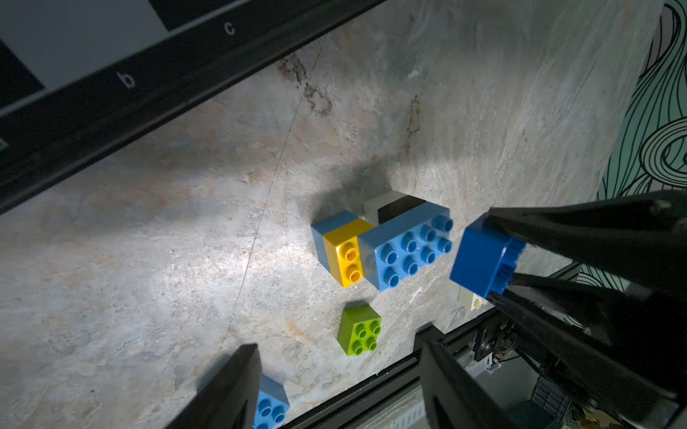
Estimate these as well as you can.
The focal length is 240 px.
### A curtain drawn across the picture starting from the left side would cover which first, the small light blue brick located at x=342, y=218 or the blue lego brick located at x=490, y=251?
A. the blue lego brick
B. the small light blue brick
B

### If this photo were flipped horizontally, which side would the blue lego brick located at x=490, y=251 be on, right or left?
A. right
B. left
B

